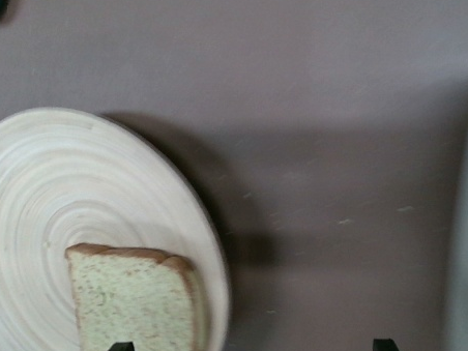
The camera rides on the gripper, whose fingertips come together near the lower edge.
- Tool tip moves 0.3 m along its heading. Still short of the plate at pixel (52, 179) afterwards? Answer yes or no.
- no
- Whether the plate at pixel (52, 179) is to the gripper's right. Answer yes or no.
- no
